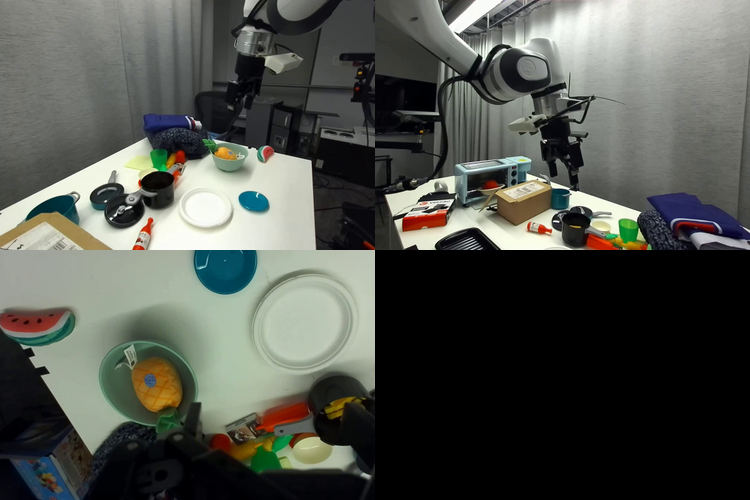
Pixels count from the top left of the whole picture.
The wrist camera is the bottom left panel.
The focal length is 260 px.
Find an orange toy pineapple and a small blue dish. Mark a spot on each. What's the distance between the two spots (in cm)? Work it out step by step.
Orange toy pineapple: pixel (157, 387), depth ≈ 43.8 cm
Small blue dish: pixel (226, 271), depth ≈ 41.8 cm
Offset in the image plane ≈ 22.0 cm
Depth offset = 43.8 − 41.8 = 2.0 cm
Distance = √(offset in the image plane² + depth offset²) = √(22.0² + 2.0²) = 22.1 cm
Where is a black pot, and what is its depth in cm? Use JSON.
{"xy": [323, 390], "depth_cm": 48.7}
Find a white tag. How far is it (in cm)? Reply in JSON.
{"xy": [130, 355], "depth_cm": 44.3}
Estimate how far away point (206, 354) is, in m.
0.498
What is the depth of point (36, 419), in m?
1.029
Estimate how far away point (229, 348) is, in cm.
49.0
